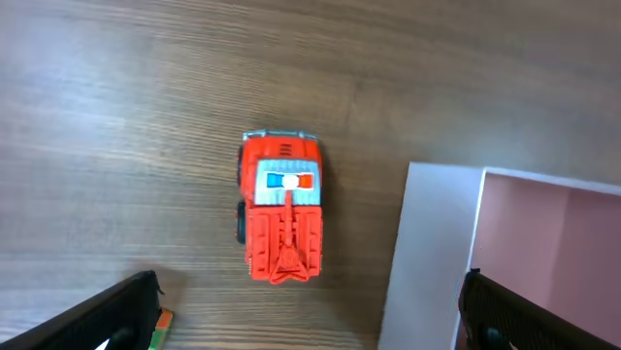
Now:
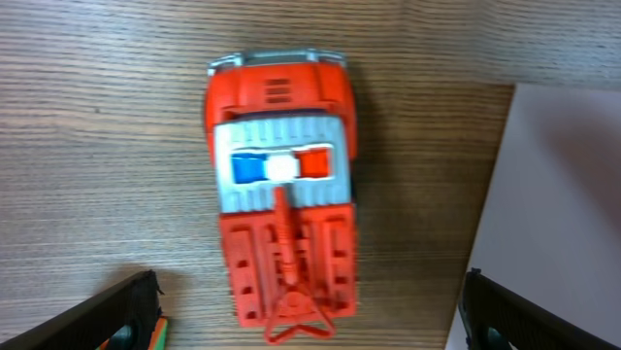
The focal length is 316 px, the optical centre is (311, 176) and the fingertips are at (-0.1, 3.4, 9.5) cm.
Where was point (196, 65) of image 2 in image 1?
[230, 134]
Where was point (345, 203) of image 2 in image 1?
[318, 205]
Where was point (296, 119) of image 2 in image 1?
[296, 162]
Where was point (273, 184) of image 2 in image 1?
[284, 190]
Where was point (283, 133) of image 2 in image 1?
[291, 166]
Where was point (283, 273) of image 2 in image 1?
[284, 240]
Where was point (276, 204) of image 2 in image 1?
[285, 199]
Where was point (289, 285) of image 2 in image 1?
[287, 245]
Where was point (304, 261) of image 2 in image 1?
[294, 236]
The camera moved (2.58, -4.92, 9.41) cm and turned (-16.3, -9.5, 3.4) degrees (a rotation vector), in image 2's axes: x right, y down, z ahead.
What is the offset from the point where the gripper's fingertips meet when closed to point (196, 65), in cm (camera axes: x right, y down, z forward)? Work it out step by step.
Match in image 1: (230, 134)
Lens distortion: small
Corrected for the turn = (230, 134) rotated by (16.3, 9.5, -3.4) degrees = (275, 43)
Disparity in x = 275 - 196 = 79 px
Pixels from centre = 275 - 311 = -36 px
Depth = (focal length * move right - pixels from centre * move ahead) / disparity = (316 * 2.58 - (-36) * 9.41) / 79 = (815.28 - (-338.76)) / 79 = 1154.04 / 79 = 14.6 cm
Right of the camera = (x - centre x) * depth / focal length = (196 - 311) * 14.6 / 316 = -5.3 cm
Down from the camera = (y - centre y) * depth / focal length = (65 - 176) * 14.6 / 316 = -5.1 cm
Offset = (right, down, depth) - fingertips = (-5.3, -5.1, 14.6) - (-0.1, 3.4, 9.5) = (-5.2, -8.5, 5.1) cm
Would the fingertips close on that exact spot? no
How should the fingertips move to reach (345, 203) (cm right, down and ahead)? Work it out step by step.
Match in image 1: (318, 205)
Lens distortion: small
Corrected for the turn = (318, 205) rotated by (16.3, 9.5, -3.4) degrees = (371, 112)
Disparity in y = 112 - 203 = -91 px
Pixels from centre = 112 - 176 = -64 px
Depth = (focal length * move down - pixels from centre * move ahead) / disparity = (316 * (-4.92) - (-64) * 9.41) / (-91) = (-1554.72 - (-602.24)) / (-91) = -952.48 / (-91) = 10.5 cm
Right of the camera = (x - centre x) * depth / focal length = (345 - 311) * 10.5 / 316 = 1.1 cm
Down from the camera = (y - centre y) * depth / focal length = (203 - 176) * 10.5 / 316 = 0.9 cm
Offset = (right, down, depth) - fingertips = (1.1, 0.9, 10.5) - (-0.1, 3.4, 9.5) = (1.2, -2.5, 1.0) cm
Would the fingertips close on that exact spot? no
